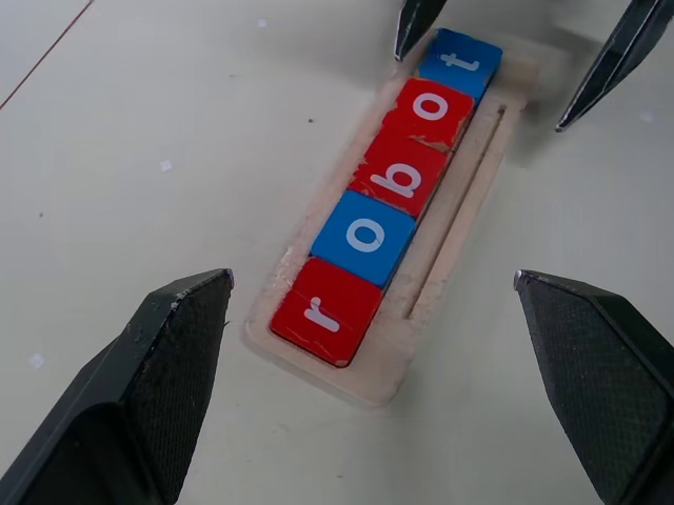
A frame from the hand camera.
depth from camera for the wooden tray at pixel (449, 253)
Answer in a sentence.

From the lens, the wooden tray at pixel (449, 253) is about 16.3 centimeters away.

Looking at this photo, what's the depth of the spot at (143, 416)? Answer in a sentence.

From where the picture was taken, the spot at (143, 416) is about 5.9 centimeters away.

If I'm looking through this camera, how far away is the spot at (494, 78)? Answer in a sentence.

Measured from the camera, the spot at (494, 78) is 19.0 centimeters away.

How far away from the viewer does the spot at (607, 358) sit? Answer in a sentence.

In this image, the depth of the spot at (607, 358) is roughly 6.8 centimeters.

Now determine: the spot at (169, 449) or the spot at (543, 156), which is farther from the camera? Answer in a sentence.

Given the spot at (169, 449) and the spot at (543, 156), the farther one from the lens is the spot at (543, 156).

